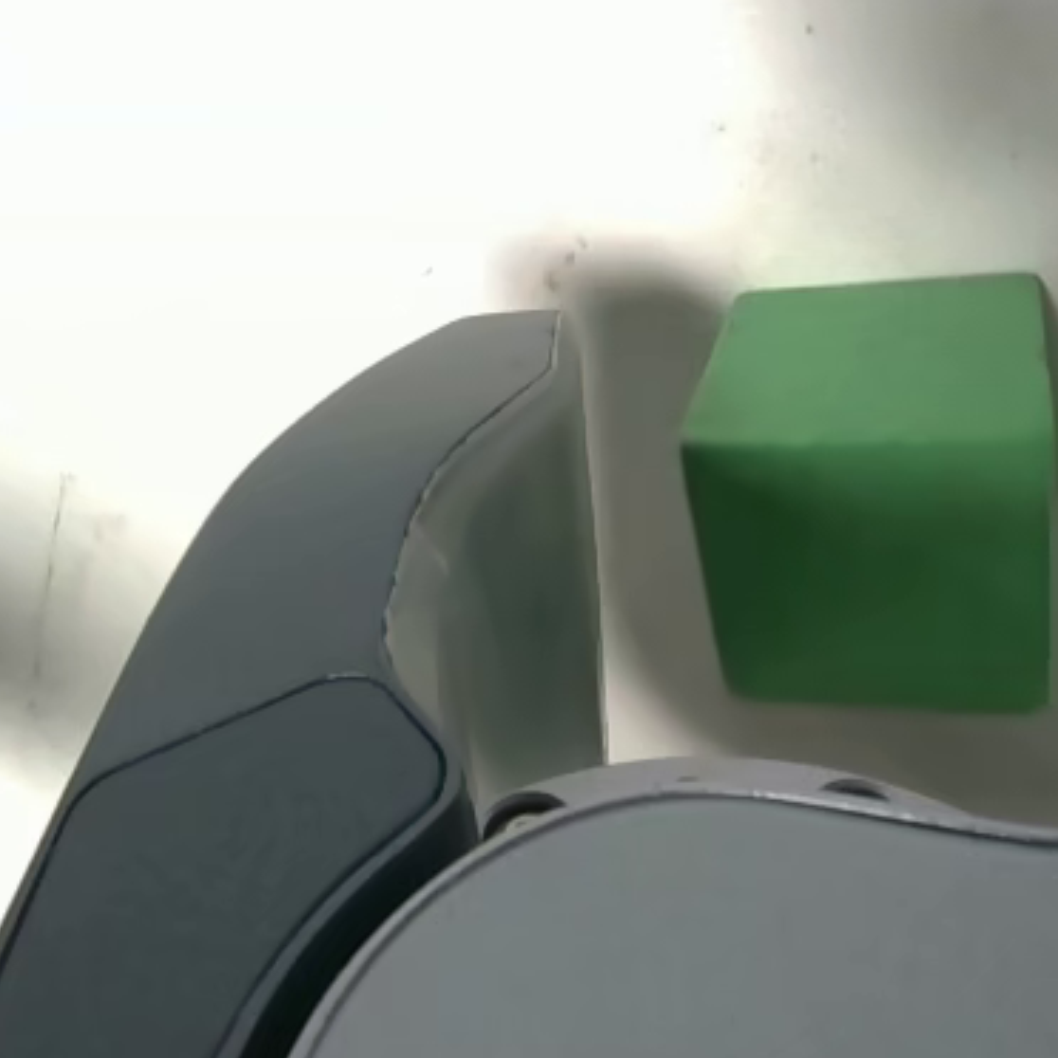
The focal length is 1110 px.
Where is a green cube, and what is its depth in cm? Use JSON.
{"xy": [868, 436], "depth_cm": 11.8}
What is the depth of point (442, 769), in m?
0.068
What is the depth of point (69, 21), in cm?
16.5
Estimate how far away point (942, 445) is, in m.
0.115
